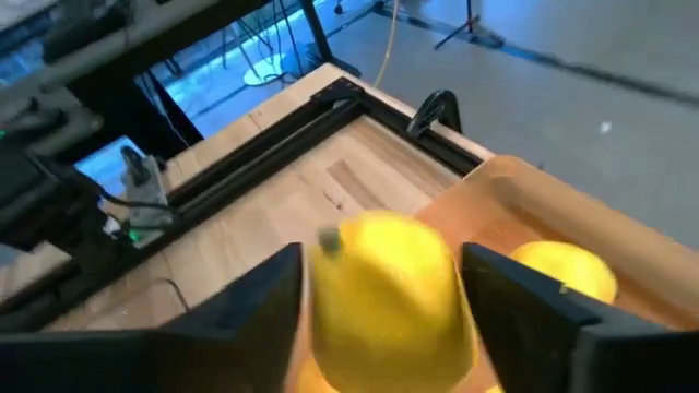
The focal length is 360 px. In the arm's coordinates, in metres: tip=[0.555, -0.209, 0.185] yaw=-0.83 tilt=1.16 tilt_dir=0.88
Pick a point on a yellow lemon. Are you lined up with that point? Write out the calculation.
Yellow lemon: pixel (382, 286)
Going straight down, the gripper lands at: (391, 257)
Gap right in the image ≈ -0.001 m
Gap up in the image ≈ -0.017 m
Image right, in the arm's axes = (cos(yaw), sin(yaw)) = (cos(-0.83), sin(-0.83)) = (0.675, -0.738)
Image up, in the arm's axes = (-sin(yaw), cos(yaw)) = (0.738, 0.675)
Move = gap right * image right + gap up * image up = -0.001 * (0.675, -0.738) + (-0.017) * (0.738, 0.675) = (-0.013, -0.011) m
Goal = tip + move = (0.555, -0.209) + (-0.013, -0.011) = (0.542, -0.220) m
Distance to move = sqrt((-0.013)^2 + (-0.011)^2) = 0.017 m
Lined up (within 0.02 m)? 0.017 < 0.02, so yes
